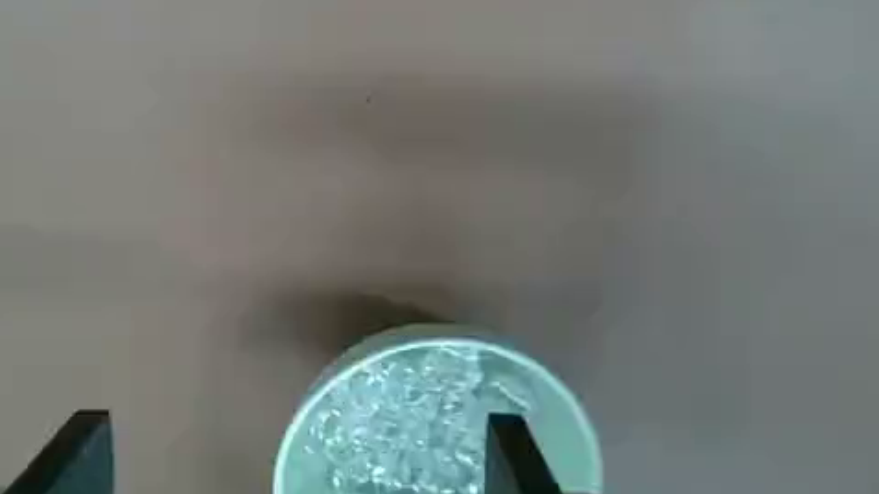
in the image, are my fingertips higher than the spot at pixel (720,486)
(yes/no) Yes.
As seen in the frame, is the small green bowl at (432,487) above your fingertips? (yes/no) No.
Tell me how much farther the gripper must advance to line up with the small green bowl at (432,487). Approx. 0.123 m.
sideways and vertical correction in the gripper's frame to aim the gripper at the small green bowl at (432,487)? Right by 0.043 m, down by 0.082 m.
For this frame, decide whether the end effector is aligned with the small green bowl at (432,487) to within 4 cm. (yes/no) no
